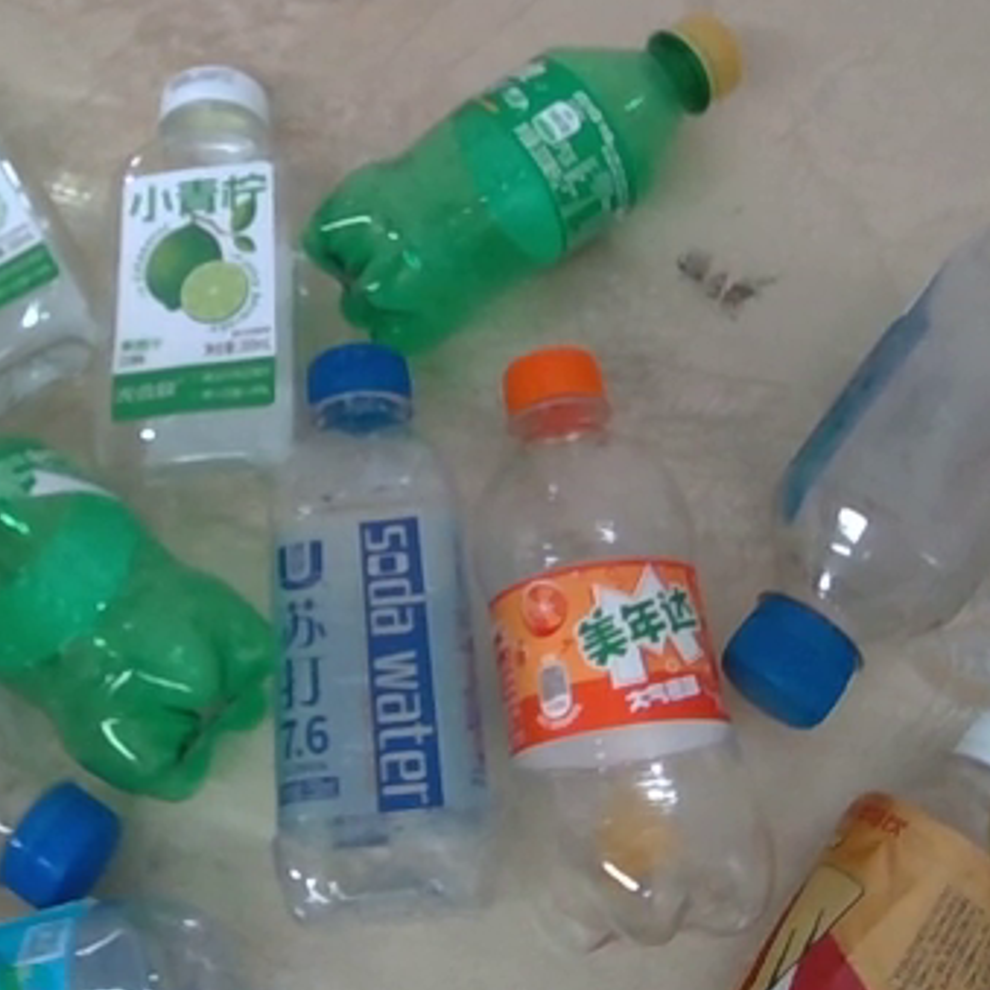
Is the soda bottle at x=535, y=165 leftward or rightward of the gripper?
Right
So how far away from us is the blue-capped bottle at x=386, y=822 in this picture?
0.273m
Give the lateral move that would center the gripper on the blue-capped bottle at x=386, y=822.
Left: 0.007m
I need the approach-axis distance from the fingertips to the soda bottle at x=535, y=165.
0.278m
In the end effector's frame, where vertically is the blue-capped bottle at x=386, y=822 compared with the gripper's line of pointing?
Down: 0.151m
